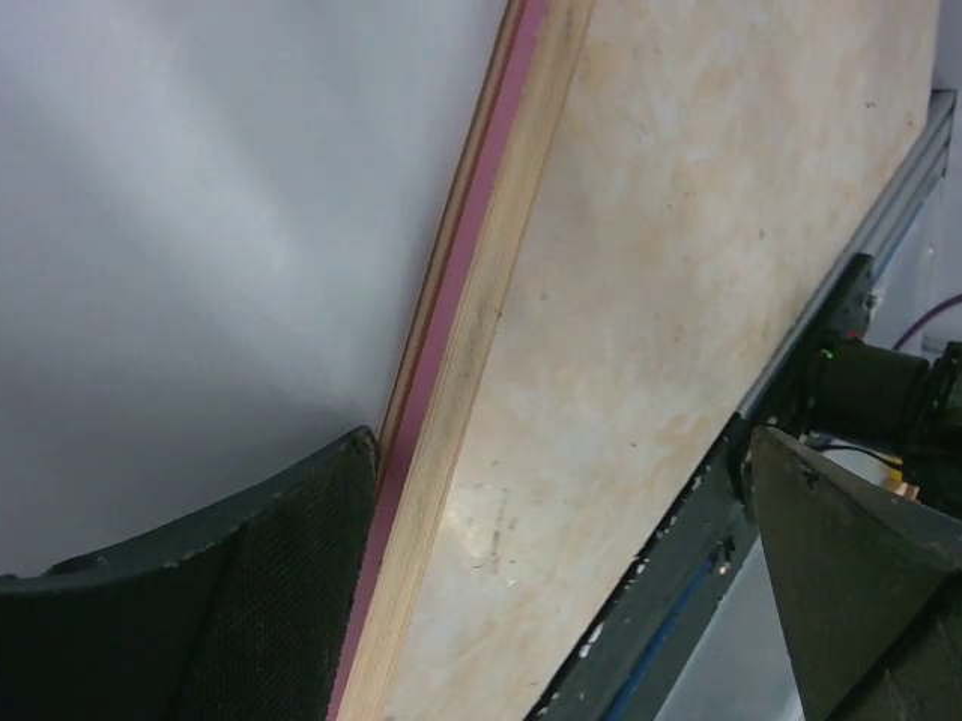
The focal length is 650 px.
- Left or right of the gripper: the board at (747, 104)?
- right
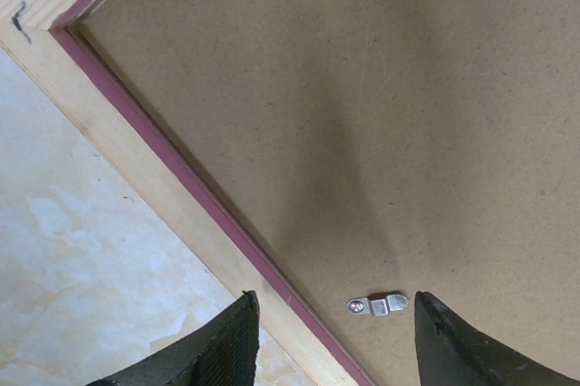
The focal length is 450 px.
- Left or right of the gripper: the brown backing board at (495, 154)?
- right
